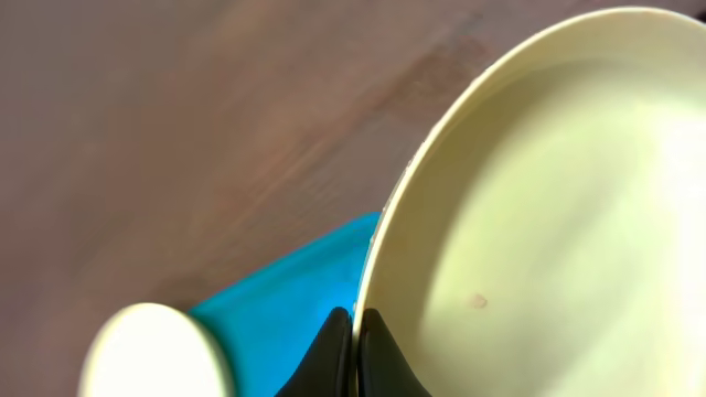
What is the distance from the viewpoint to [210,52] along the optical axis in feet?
1.442

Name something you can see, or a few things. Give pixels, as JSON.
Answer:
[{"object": "pale yellow-green plate", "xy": [552, 221]}]

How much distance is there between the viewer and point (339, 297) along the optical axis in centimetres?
27.6

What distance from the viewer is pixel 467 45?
27.0 cm

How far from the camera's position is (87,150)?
55.1 cm

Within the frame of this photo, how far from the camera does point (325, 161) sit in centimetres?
31.4

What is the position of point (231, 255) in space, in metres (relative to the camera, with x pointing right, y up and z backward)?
(-0.120, -0.054, -0.347)

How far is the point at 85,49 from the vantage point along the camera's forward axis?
450 mm

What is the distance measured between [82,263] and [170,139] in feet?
0.726

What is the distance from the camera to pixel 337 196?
0.984 ft

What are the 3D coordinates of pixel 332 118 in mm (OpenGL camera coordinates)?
(-20, 72, -321)

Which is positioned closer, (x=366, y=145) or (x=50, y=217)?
(x=366, y=145)

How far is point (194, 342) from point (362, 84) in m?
0.275

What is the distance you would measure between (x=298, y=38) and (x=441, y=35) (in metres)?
0.156

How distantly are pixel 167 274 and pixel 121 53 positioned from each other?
0.999 feet

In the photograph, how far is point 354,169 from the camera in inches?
11.71

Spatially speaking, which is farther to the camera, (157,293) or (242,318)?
(157,293)

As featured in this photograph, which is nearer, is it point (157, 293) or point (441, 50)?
point (441, 50)
